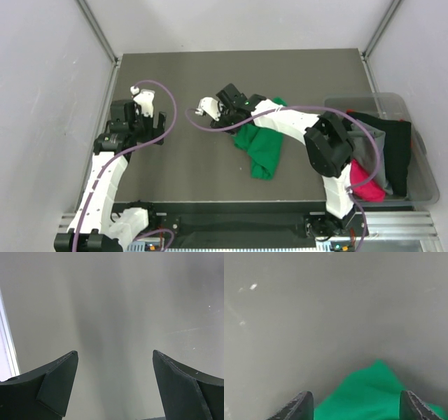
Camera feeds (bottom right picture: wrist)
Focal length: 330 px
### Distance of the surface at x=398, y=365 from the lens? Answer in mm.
204mm

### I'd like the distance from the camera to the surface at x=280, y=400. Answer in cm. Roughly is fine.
20cm

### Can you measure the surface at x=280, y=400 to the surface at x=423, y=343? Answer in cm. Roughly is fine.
9cm

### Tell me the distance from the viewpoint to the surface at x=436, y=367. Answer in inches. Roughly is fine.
8in

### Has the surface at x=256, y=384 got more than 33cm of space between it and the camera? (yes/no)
No

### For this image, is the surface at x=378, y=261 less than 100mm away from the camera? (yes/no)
No

